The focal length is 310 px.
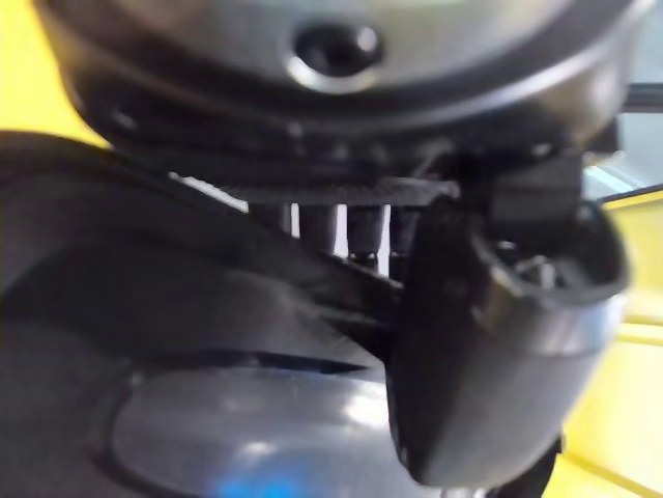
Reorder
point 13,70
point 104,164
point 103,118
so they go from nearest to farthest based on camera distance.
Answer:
1. point 103,118
2. point 104,164
3. point 13,70

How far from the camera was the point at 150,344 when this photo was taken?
75 millimetres

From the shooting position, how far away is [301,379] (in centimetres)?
8.1

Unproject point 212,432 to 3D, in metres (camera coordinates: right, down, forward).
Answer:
(-0.034, 0.042, 0.079)

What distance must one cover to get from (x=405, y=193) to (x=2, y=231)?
91 mm

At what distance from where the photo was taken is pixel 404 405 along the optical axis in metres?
0.07

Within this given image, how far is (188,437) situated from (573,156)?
0.336 feet

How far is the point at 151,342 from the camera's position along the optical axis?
2.96 inches

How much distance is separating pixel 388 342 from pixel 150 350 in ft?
0.19

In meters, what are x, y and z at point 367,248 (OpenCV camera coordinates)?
(0.009, -0.007, 0.123)

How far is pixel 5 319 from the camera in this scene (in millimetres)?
69

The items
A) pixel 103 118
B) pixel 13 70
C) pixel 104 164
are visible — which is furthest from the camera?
pixel 13 70

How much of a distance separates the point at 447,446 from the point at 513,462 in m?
0.01

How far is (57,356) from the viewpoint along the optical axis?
2.98 inches

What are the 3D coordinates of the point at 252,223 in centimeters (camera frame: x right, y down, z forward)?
(-2.2, -1.0, 7.2)

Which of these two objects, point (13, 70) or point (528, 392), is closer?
point (528, 392)

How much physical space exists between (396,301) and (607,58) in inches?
2.30

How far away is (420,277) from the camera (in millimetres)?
61

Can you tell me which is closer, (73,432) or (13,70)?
(73,432)

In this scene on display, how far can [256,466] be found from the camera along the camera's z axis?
82 mm

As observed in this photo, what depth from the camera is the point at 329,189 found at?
6.7 centimetres

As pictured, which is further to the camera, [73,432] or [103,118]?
[73,432]

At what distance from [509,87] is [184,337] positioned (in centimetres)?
8.2
